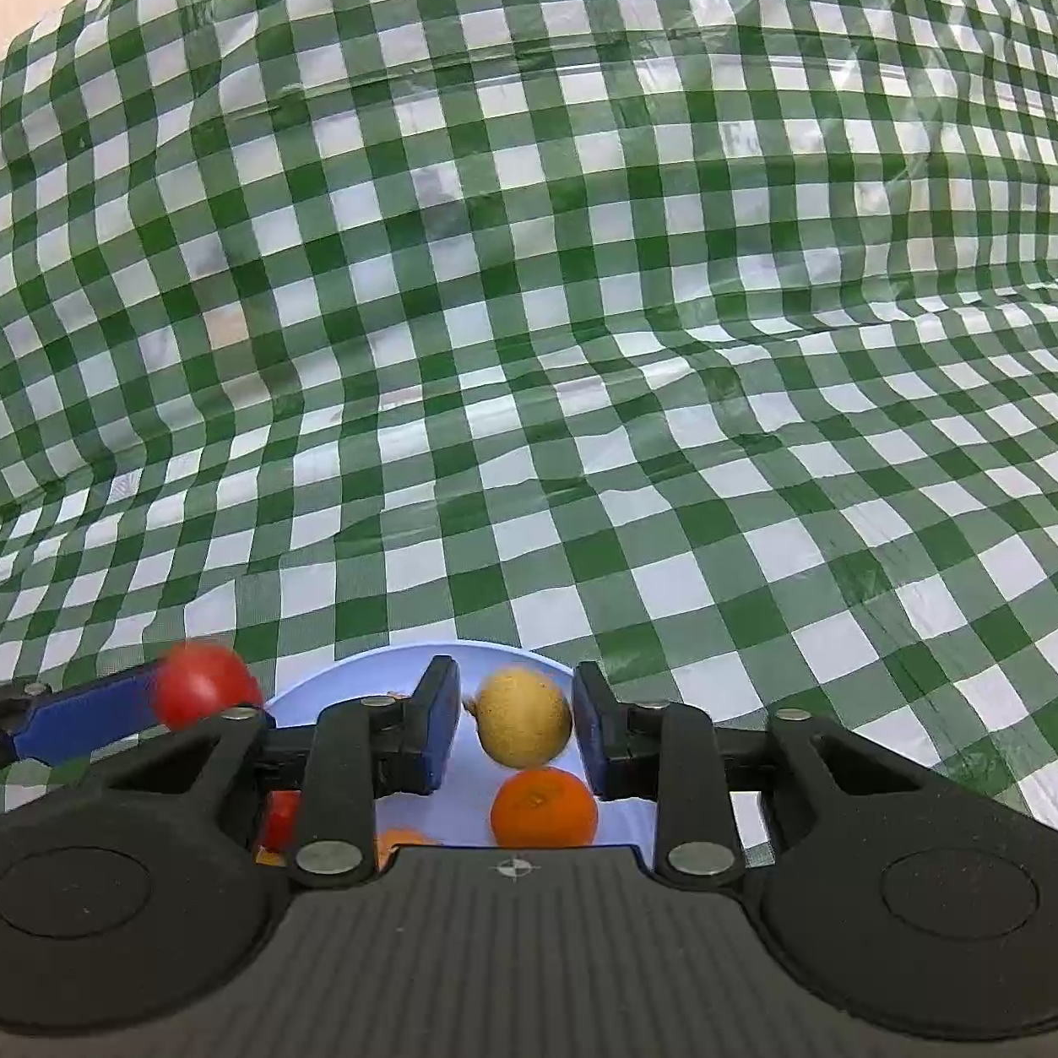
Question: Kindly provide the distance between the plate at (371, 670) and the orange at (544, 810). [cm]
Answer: approximately 10.5 centimetres

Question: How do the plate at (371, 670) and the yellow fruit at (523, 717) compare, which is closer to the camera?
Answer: the yellow fruit

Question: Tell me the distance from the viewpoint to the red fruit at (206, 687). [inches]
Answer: approximately 5.9 inches

